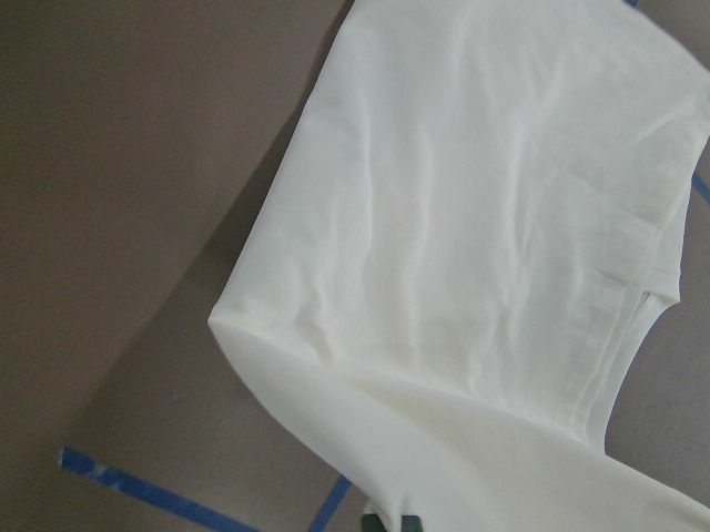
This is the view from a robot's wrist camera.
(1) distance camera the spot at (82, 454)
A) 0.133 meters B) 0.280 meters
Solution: B) 0.280 meters
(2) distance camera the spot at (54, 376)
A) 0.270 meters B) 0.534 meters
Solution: A) 0.270 meters
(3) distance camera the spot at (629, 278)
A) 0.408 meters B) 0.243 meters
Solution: A) 0.408 meters
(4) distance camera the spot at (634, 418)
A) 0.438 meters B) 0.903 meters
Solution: A) 0.438 meters
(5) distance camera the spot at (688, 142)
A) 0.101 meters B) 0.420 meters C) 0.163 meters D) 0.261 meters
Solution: B) 0.420 meters
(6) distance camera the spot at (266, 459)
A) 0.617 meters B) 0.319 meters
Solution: B) 0.319 meters
